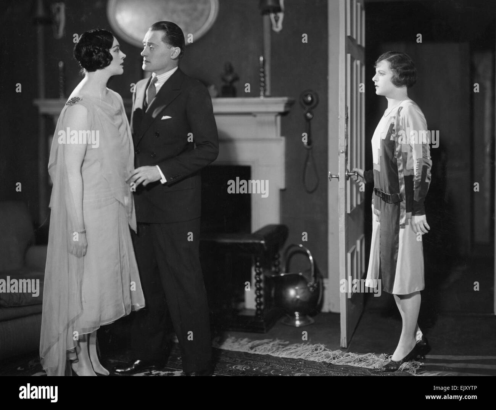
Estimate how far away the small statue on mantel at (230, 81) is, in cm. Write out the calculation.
Endpoints: (229, 62), (224, 97)
Physical size ≈ 25.2 cm
Size in the image = sqrt((229 - 224)^2 + (97 - 62)^2) = 35 px
Focal length ≈ 570 px
Depth = focal length * physical size / size in the image = 570 * 25.2 / 35 = 410.4 cm
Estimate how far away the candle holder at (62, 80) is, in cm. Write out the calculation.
Endpoints: (61, 60), (62, 98)
Physical size ≈ 26.6 cm
Size in the image = sqrt((62 - 61)^2 + (98 - 60)^2) = 38 px
Depth = focal length * physical size / size in the image = 570 * 26.6 / 38 = 399.0 cm
